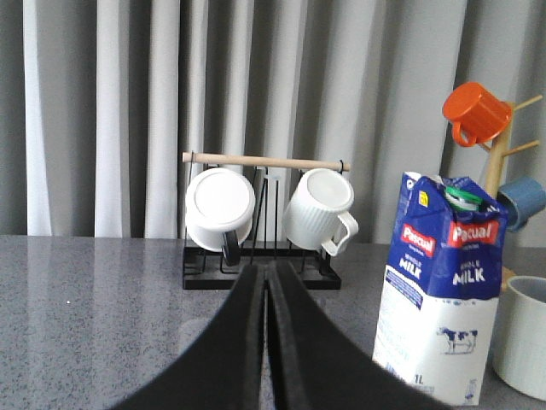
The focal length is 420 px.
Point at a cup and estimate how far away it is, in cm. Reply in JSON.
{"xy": [321, 201], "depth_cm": 53.9}
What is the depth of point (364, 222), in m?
0.853
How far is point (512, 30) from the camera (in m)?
0.770
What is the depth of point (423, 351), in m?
0.354
